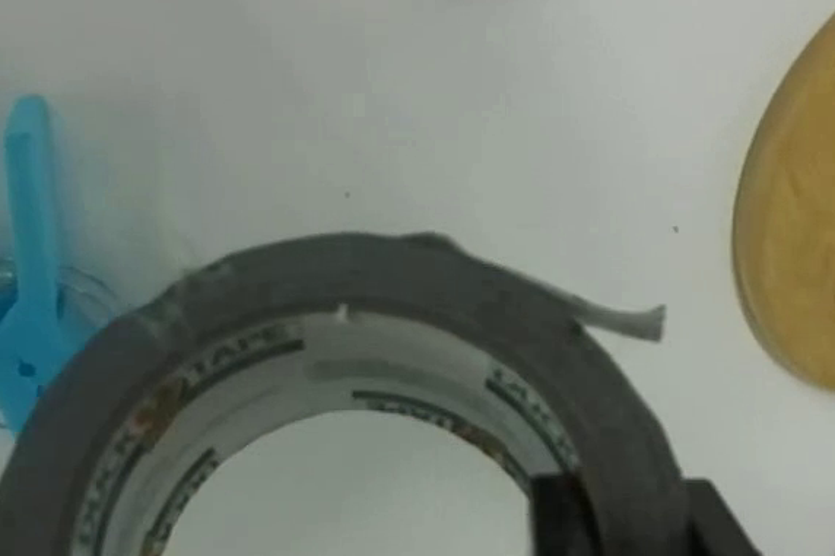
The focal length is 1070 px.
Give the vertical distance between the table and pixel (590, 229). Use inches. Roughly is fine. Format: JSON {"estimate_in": 0}
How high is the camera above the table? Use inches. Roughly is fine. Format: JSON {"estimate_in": 11}
